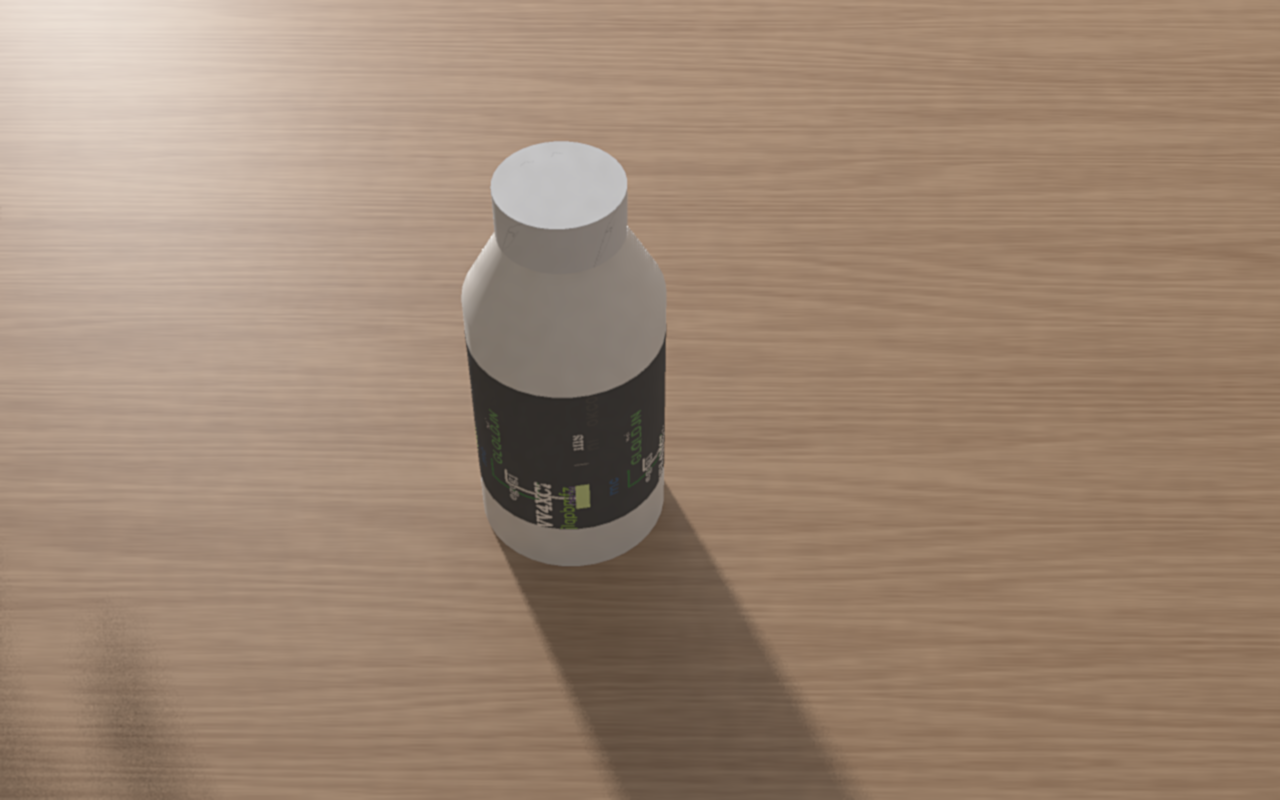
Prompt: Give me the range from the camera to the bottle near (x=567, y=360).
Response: 0.374 m

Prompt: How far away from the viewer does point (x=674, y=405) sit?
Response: 0.467 m

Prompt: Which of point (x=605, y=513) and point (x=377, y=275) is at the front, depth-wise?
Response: point (x=605, y=513)

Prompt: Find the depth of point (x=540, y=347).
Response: 0.374 m

